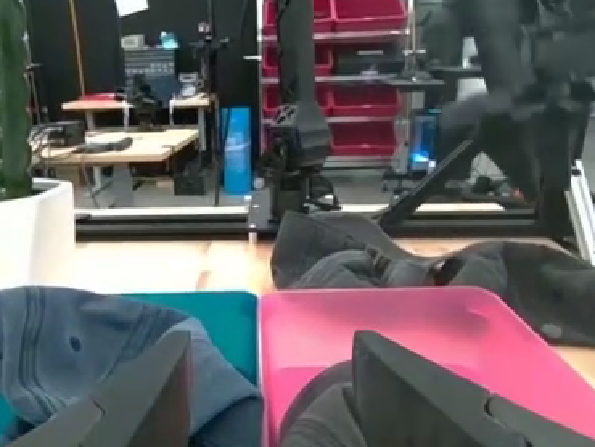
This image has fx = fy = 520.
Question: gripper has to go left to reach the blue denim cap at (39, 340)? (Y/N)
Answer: Y.

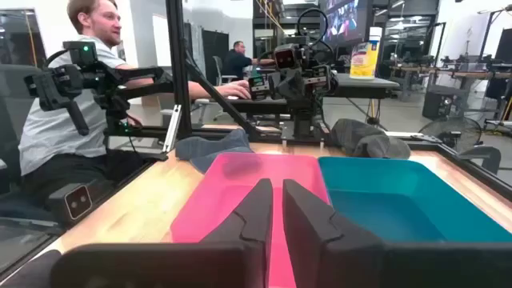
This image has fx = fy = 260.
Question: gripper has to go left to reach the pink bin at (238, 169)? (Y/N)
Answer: Y.

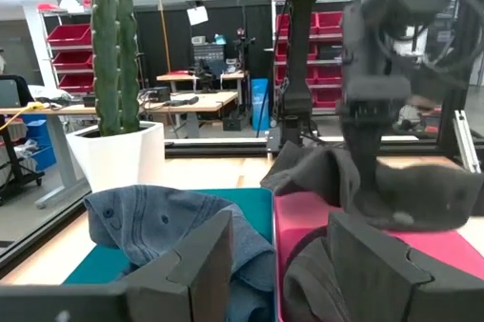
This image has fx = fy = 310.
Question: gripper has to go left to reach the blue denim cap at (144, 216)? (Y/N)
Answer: Y.

